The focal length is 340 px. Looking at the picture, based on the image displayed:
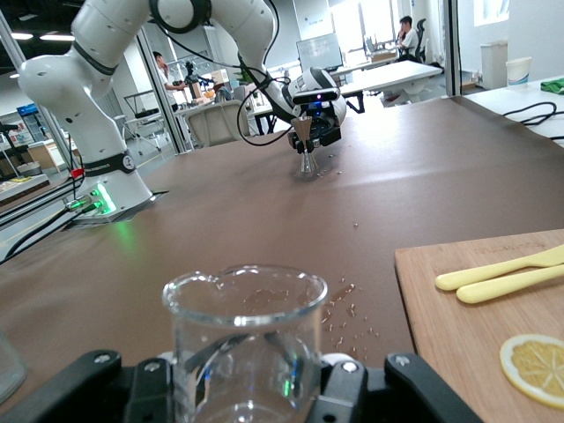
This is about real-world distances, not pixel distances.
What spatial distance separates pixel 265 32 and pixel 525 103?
751mm

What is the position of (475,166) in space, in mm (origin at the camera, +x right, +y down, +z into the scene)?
(359, -88, 635)

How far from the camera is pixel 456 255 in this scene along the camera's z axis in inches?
14.87

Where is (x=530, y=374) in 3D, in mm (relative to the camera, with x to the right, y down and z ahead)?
(171, 111, 234)

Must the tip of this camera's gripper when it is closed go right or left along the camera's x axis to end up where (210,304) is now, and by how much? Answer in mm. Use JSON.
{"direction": "left", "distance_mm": 27}

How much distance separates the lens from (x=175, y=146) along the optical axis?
61.52 inches

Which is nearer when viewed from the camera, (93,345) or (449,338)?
(449,338)

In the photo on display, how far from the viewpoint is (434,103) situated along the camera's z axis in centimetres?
123.2

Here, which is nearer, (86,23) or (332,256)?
(332,256)

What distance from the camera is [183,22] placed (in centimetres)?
73.2

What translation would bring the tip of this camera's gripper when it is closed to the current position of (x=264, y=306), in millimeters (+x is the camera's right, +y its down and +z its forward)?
(0, -9, 22)

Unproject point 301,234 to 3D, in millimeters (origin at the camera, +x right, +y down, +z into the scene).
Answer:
(28, 35, 553)

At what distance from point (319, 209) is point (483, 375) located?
41.1 cm

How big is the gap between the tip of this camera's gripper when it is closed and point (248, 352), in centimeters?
5.5

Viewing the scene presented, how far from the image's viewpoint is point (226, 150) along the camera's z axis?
138.6 cm

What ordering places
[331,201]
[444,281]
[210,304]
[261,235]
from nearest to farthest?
1. [210,304]
2. [444,281]
3. [261,235]
4. [331,201]

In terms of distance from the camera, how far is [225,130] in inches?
97.31

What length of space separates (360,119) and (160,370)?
1.28 m

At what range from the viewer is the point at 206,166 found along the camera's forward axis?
3.929 ft

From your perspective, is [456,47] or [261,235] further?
[456,47]

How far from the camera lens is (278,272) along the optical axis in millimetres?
230

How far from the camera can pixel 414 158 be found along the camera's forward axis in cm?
75.3

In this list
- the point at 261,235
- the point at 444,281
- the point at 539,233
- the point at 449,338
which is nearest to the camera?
the point at 449,338

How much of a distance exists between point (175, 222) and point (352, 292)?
0.48 m

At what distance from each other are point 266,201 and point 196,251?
20.4 centimetres

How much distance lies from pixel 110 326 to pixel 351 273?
322 mm

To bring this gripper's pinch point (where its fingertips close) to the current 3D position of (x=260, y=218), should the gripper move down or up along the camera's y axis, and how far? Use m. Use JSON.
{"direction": "up", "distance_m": 0.050}
